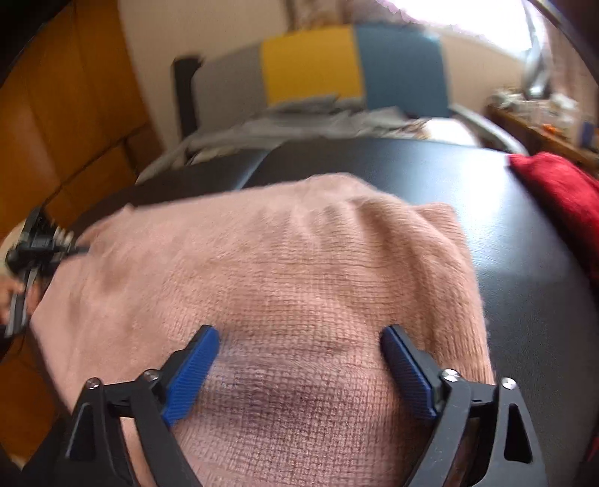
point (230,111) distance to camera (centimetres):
82
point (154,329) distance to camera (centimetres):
12
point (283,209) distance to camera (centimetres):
17
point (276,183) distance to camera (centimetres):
30
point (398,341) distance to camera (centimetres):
9
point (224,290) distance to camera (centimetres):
13
